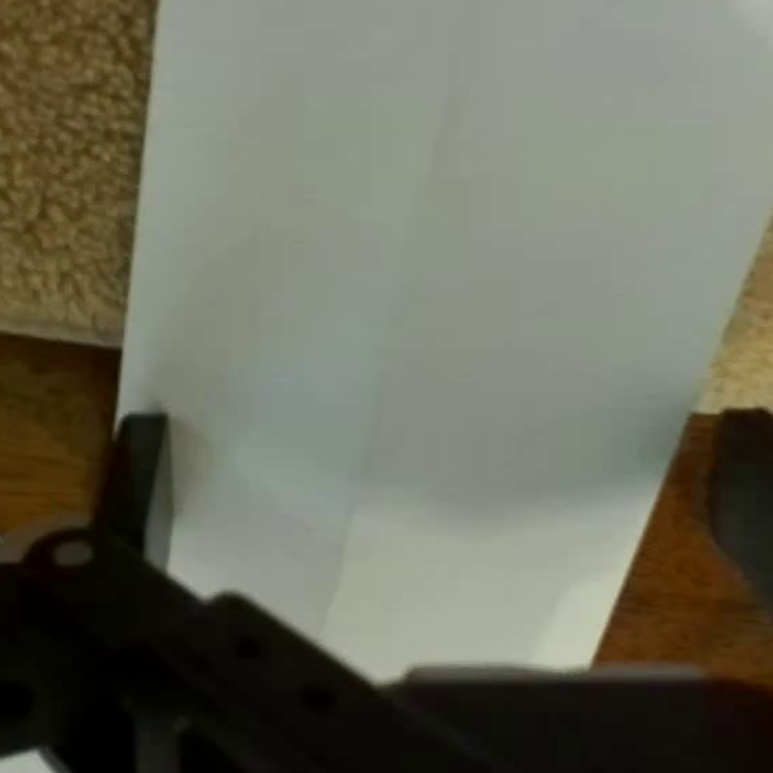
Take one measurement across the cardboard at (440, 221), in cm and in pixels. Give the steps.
Physical size ≈ 9.9 cm
Edge pixels: (141, 190), (752, 254)
Size in pixels = √((752 − 141)² + (254 − 190)²) = 614 px
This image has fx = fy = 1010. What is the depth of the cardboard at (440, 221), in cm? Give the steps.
Distance = focal length × physical size / size in pixels = 1010 × 9.9 / 614 = 16.3 cm
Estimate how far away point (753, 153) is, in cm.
15.7
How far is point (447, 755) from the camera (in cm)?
7.6
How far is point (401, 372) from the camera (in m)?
0.17
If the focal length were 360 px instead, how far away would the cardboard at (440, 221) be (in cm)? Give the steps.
Distance = focal length × physical size / size in pixels = 360 × 9.9 / 614 = 5.8 cm
